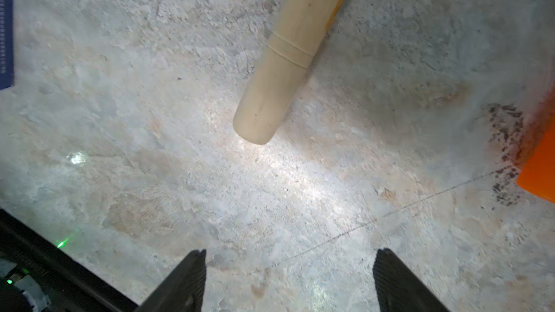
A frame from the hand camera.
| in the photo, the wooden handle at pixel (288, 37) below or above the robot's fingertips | above |
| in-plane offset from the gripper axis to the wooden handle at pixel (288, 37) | right by 0.001 metres; up by 0.074 metres |
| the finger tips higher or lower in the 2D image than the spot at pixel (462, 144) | lower |
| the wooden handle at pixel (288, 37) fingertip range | 0.087 metres |
